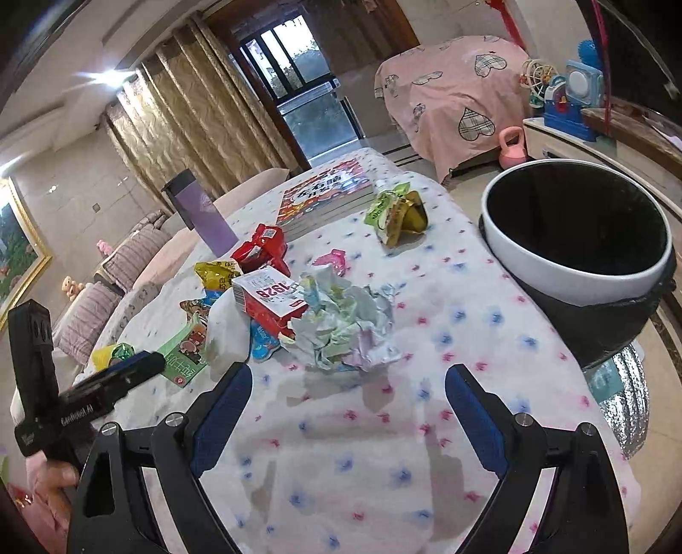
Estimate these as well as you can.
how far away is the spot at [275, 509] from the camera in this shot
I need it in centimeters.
Estimated at 12.5 cm.

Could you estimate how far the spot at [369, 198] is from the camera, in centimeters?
It's roughly 35.4 cm from the lens.

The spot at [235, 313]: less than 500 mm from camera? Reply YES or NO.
YES

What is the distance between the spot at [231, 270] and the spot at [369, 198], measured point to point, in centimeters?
Somewhere around 21.5 cm.

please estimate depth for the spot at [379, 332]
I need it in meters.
Roughly 0.146 m from the viewpoint.

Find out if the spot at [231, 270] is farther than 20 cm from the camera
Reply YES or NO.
YES

